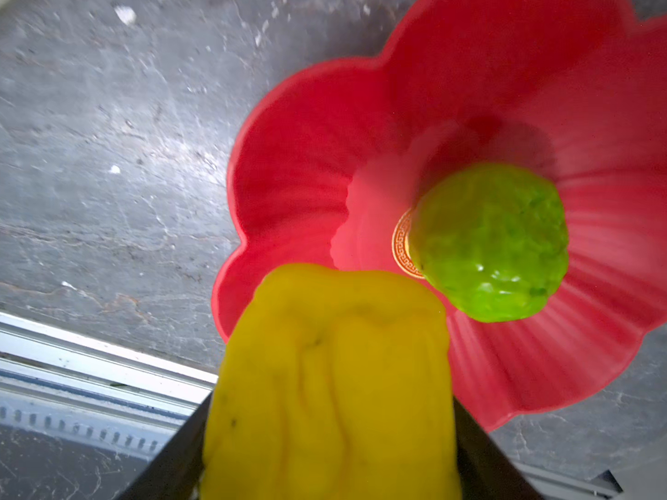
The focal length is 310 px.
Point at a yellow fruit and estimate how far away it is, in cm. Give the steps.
Position in the image: (331, 379)
Edges: (218, 381), (450, 381)
Apparent size = 450 - 218 = 232 px
Physical size ~ 5.6 cm
Distance from the camera = focal length * physical size / apparent size = 310 * 5.6 / 232 = 7.5 cm
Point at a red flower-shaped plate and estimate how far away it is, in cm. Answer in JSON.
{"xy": [627, 140], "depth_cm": 14.8}
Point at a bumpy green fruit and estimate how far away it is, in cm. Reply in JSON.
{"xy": [490, 240], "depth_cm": 12.7}
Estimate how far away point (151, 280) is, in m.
0.204
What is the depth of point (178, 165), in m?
0.169
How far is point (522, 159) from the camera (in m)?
0.174
